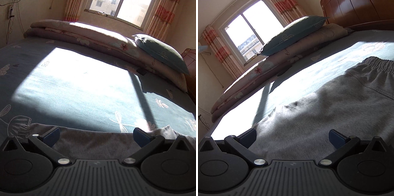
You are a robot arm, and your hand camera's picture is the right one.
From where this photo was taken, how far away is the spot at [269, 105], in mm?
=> 464 mm
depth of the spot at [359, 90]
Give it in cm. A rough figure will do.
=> 19 cm
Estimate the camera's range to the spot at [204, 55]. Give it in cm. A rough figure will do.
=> 202 cm
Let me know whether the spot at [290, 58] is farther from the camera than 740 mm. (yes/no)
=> yes
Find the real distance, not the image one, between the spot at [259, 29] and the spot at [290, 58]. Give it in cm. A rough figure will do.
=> 200 cm
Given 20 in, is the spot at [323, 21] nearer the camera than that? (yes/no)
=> no
